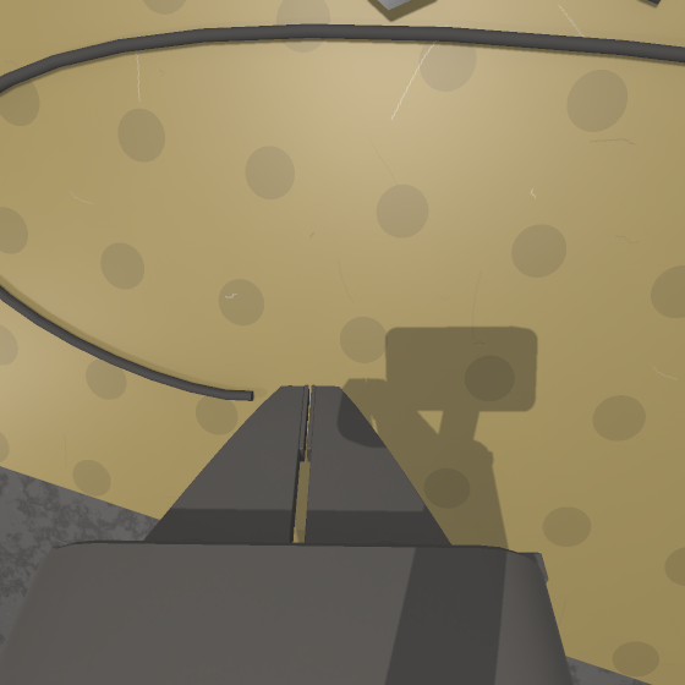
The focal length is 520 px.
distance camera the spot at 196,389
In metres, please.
approximately 0.254 m
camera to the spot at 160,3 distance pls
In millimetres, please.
approximately 214 mm
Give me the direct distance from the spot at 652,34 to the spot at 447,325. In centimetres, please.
approximately 13.3 cm
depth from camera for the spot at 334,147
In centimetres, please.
approximately 22.0 cm
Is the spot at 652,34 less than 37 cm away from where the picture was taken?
yes
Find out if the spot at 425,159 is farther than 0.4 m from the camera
no
